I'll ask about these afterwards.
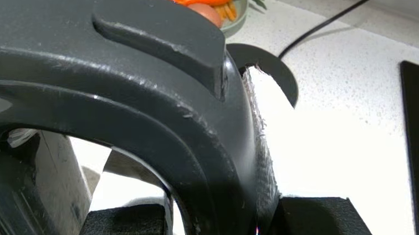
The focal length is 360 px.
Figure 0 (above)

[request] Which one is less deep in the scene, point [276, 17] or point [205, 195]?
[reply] Point [205, 195]
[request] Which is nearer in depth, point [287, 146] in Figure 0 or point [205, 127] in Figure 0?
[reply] Point [205, 127] in Figure 0
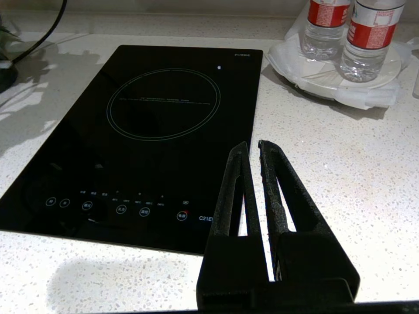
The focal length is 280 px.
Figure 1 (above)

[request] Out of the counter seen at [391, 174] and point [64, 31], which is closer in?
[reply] The counter seen at [391, 174]
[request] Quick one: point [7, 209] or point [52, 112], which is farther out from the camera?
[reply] Point [52, 112]
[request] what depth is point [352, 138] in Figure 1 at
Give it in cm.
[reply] ~39.2 cm
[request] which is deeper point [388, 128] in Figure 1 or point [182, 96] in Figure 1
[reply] Point [182, 96] in Figure 1
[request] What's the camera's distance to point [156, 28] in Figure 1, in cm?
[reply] ~62.9 cm
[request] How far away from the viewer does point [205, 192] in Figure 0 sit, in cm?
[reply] ~8.0 cm
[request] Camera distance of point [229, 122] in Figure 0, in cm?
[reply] ~7.7 cm
